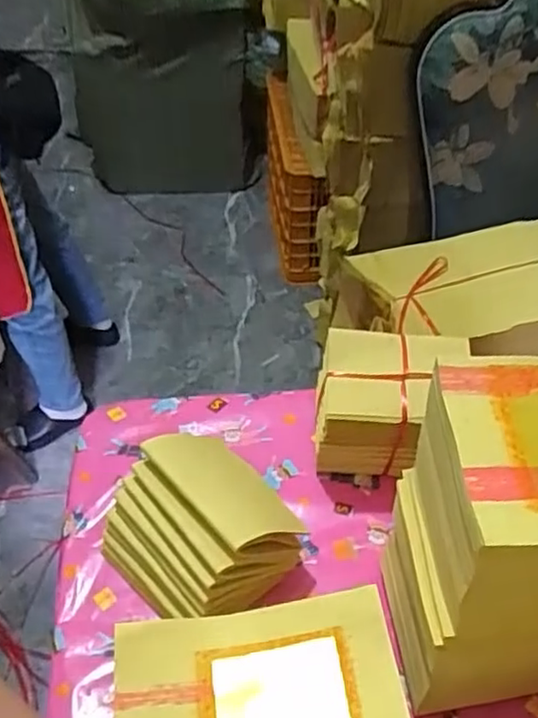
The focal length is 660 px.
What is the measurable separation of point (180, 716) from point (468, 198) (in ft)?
3.448

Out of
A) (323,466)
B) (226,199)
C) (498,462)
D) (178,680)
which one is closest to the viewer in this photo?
(498,462)

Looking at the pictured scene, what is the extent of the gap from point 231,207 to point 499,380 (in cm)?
189.7

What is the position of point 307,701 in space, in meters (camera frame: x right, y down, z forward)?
(0.030, 0.280, 0.506)

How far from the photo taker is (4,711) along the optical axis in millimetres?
363

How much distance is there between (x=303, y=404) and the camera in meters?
0.836

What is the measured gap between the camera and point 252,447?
80.4 centimetres

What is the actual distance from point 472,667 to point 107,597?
1.230 ft

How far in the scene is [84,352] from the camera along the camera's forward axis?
1983 millimetres

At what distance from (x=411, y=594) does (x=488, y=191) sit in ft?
2.966

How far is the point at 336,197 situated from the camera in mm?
1662

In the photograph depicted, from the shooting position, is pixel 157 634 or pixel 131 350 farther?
pixel 131 350

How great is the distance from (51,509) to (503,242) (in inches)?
46.31

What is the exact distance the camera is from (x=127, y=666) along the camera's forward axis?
1.706 ft

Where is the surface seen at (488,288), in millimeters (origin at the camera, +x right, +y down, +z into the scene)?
(334, -104, 994)

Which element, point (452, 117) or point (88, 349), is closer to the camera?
point (452, 117)

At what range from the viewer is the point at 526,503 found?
1.326 feet

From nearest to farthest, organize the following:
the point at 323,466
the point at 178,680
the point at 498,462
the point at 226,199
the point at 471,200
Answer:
the point at 498,462, the point at 178,680, the point at 323,466, the point at 471,200, the point at 226,199

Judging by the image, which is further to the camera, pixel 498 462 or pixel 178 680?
pixel 178 680

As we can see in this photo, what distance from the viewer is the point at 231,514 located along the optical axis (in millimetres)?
607

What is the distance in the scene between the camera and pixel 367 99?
4.418 ft

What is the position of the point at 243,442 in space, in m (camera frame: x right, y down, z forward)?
(-0.029, 0.105, 0.808)

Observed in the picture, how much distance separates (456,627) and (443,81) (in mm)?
917
